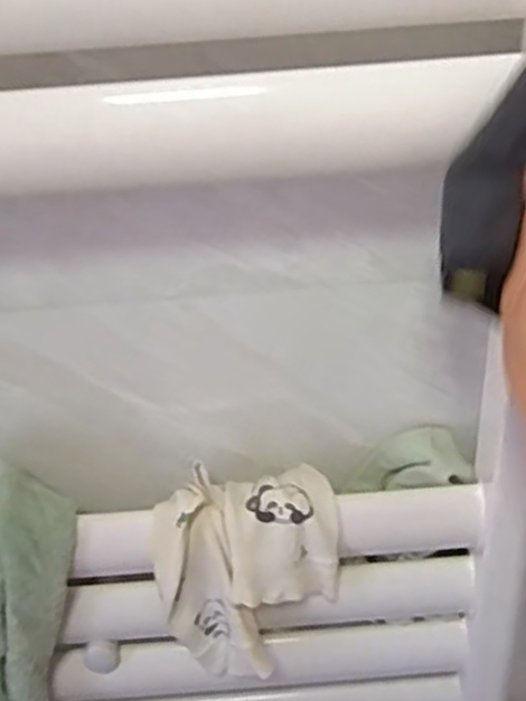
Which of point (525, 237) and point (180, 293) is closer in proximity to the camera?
point (525, 237)

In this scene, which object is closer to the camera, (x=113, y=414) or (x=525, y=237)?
(x=525, y=237)

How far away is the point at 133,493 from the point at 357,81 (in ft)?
1.038

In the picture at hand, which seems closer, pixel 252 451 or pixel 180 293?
pixel 180 293

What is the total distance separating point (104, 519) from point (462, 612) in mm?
262

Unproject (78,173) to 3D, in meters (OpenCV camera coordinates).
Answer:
(-0.090, -0.086, 0.383)

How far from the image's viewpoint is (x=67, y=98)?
0.358 m

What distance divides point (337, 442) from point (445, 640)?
173mm

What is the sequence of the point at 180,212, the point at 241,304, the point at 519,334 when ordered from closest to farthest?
the point at 519,334 < the point at 180,212 < the point at 241,304

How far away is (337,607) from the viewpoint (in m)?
0.529

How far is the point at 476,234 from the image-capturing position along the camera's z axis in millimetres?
356

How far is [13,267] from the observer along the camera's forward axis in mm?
441

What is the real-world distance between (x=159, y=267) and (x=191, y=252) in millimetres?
21

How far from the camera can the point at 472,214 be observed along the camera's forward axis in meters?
0.353

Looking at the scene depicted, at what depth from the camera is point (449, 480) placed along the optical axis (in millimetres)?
500

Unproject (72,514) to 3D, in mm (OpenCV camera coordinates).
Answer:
(-120, 104, 490)

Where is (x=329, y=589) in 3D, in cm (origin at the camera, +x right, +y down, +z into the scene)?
(4.3, 15.5, 49.9)

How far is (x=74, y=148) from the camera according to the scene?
1.227 ft

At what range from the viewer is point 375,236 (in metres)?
0.459

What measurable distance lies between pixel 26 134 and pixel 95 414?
0.661ft

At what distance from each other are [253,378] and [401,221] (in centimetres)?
14.7

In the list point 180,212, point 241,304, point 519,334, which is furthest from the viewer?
point 241,304

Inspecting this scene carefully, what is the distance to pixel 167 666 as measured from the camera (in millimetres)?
566
